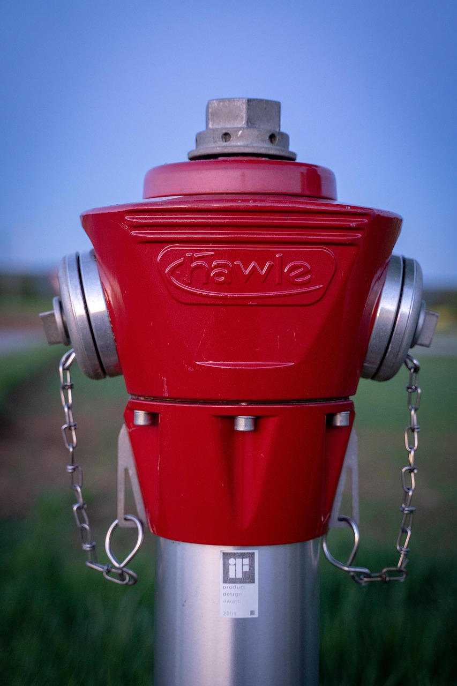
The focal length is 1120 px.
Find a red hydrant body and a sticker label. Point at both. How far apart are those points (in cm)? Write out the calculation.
Red hydrant body: pixel (241, 341), depth ≈ 96.4 cm
Sticker label: pixel (239, 583), depth ≈ 100.7 cm
Gap across the image ≈ 21.9 cm
Depth gap = 100.7 − 96.4 = 4.3 cm
Distance = √(gap across the image² + depth gap²) = √(21.9² + 4.3²) = 22.3 cm
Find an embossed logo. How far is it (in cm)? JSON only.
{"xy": [247, 274], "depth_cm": 95.3}
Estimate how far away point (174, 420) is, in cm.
99.5
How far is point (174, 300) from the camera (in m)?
0.97
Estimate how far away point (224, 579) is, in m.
1.01
